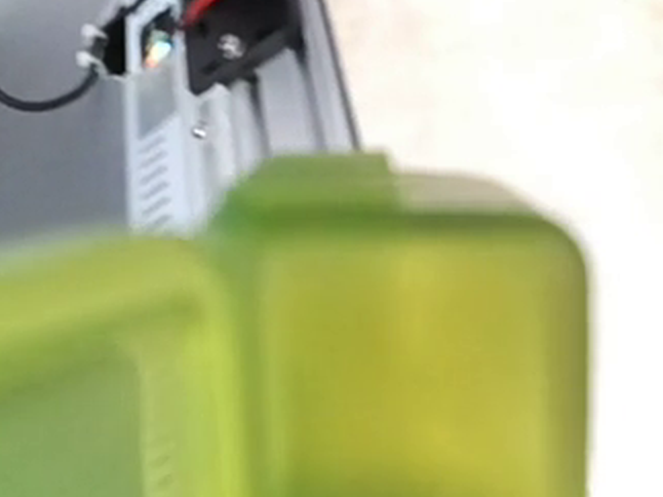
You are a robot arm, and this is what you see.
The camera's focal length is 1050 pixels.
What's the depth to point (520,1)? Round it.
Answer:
43 cm
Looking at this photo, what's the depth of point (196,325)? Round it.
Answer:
5 cm
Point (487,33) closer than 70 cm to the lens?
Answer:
Yes
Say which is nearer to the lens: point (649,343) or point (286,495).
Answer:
Point (286,495)
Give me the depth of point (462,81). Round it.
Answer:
43 cm
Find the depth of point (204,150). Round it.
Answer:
51 cm
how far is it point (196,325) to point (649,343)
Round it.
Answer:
29 cm
